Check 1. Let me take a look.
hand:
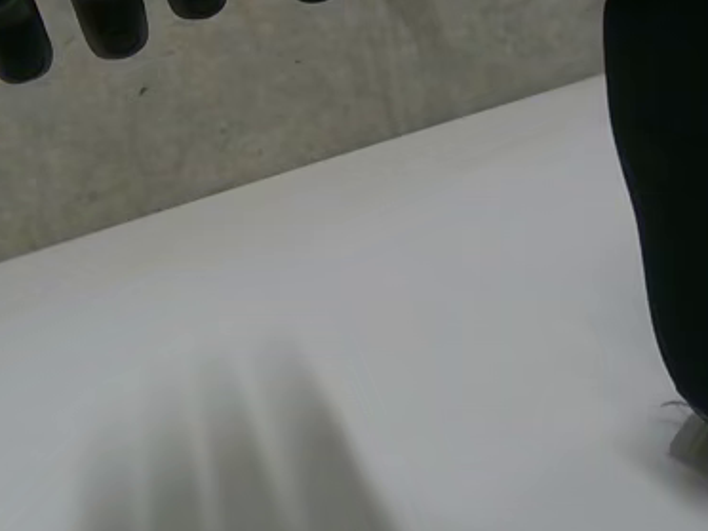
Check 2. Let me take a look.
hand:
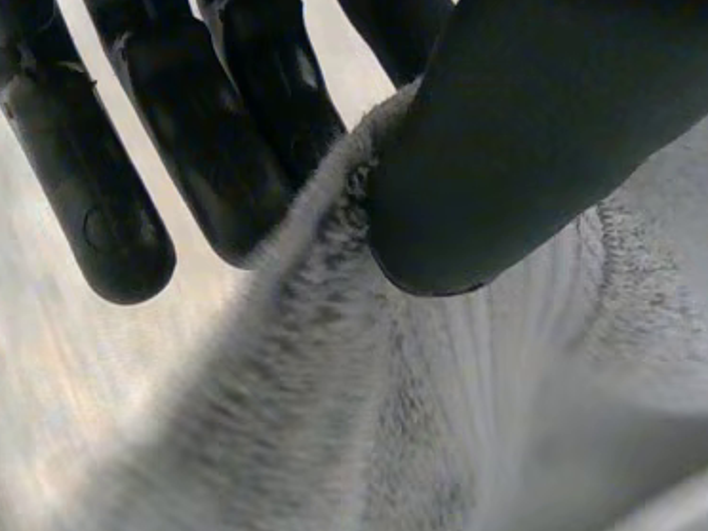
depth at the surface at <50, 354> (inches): 23.6
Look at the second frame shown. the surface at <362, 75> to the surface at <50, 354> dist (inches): 13.3
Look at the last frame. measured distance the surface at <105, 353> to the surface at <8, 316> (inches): 3.2
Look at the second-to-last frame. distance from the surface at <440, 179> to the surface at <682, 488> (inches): 13.3
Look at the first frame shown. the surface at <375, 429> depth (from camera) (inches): 10.1
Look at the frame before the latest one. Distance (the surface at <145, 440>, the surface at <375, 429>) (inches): 3.7
